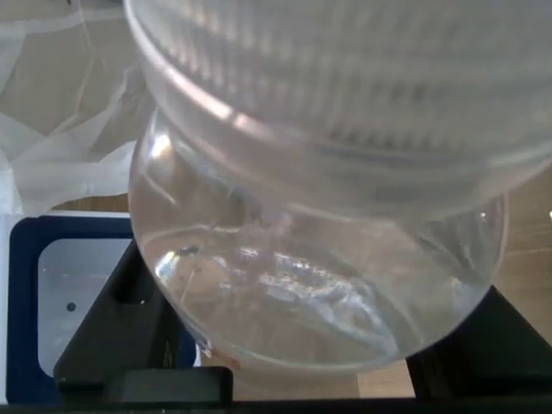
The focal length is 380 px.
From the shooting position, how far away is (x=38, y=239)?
0.534 ft

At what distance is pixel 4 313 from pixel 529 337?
17.6 centimetres

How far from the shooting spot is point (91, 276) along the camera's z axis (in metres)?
0.175

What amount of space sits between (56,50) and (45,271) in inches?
6.54

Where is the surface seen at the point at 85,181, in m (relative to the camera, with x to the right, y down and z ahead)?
(-0.096, -0.013, 0.183)

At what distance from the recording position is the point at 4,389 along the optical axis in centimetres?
14.0

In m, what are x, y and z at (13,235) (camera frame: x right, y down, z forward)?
(-0.115, 0.012, 0.156)

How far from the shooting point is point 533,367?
67mm

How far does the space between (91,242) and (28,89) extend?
0.120 meters

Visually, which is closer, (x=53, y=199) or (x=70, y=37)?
(x=53, y=199)

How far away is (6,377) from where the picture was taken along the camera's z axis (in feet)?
0.465

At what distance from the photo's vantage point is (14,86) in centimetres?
21.7

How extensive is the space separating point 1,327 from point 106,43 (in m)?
0.216

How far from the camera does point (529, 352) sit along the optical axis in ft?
0.224

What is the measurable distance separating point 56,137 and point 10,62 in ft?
0.179

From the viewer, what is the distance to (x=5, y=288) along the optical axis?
0.149m

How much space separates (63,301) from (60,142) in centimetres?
10.9

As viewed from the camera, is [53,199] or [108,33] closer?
[53,199]

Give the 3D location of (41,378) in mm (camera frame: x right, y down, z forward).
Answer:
(-99, 73, 151)

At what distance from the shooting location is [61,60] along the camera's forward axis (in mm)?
244
